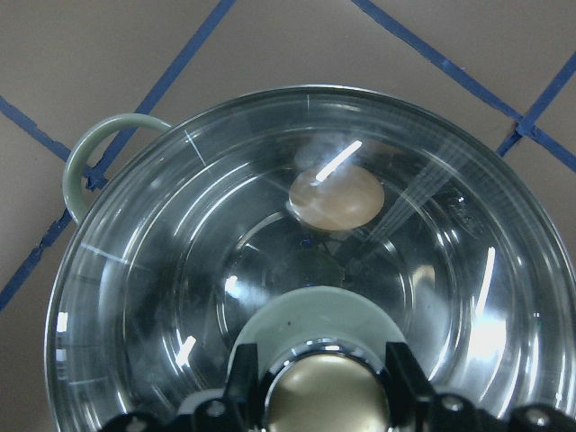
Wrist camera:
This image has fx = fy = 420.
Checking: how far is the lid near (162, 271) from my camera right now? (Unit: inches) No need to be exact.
9
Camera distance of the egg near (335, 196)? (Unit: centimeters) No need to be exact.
26
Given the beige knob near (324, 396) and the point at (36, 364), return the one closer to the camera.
beige knob near (324, 396)
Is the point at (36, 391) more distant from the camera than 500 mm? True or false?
False.
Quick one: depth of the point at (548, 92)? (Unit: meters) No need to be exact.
0.32
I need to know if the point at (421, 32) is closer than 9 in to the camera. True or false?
False.
